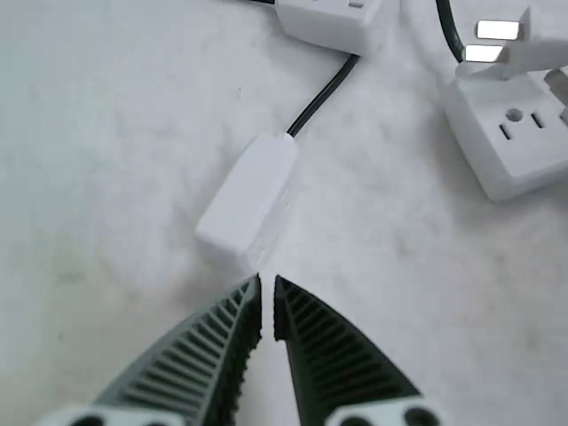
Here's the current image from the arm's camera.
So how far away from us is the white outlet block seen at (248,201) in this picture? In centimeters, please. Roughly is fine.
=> 13 cm, roughly.
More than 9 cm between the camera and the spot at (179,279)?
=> yes
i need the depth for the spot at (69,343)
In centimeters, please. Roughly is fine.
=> It's roughly 16 cm from the lens.
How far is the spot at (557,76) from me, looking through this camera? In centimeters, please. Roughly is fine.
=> 16 cm.
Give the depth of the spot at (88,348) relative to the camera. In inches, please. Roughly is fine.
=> About 6 in from the camera.
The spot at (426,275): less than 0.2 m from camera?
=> yes
